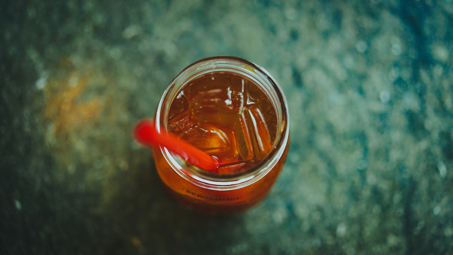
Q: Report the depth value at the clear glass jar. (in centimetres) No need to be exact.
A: About 19 centimeters.
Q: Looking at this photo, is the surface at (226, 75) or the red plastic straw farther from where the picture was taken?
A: The surface at (226, 75).
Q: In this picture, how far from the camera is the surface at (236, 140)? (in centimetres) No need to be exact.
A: About 22 centimeters.
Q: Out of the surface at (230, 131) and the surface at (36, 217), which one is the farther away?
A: The surface at (36, 217).
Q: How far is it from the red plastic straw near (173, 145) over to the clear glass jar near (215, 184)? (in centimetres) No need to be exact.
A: About 3 centimeters.
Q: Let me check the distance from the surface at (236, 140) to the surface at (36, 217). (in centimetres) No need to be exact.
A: About 18 centimeters.
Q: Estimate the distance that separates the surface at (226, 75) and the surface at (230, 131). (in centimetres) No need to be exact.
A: About 3 centimeters.
